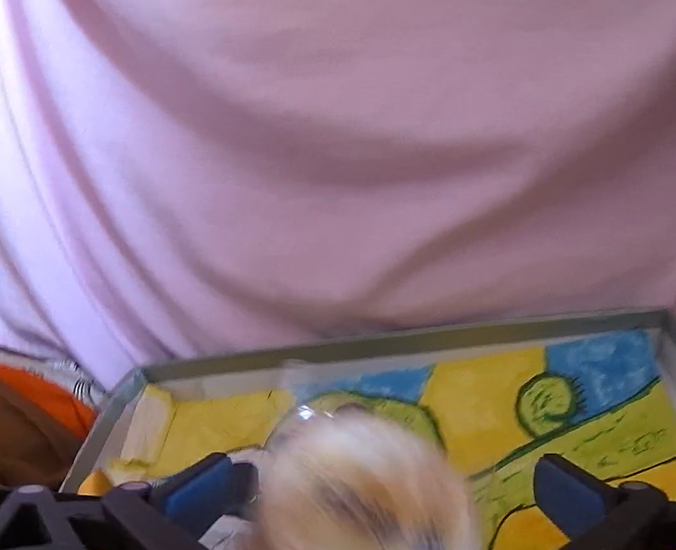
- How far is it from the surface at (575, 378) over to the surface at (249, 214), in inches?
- 8.3 in
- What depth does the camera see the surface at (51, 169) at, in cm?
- 30.9 cm
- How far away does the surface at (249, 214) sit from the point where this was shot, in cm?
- 28.2 cm
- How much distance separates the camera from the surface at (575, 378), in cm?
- 23.4 cm
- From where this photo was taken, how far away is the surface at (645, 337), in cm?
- 23.1 cm
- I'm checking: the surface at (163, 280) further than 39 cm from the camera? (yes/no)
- no
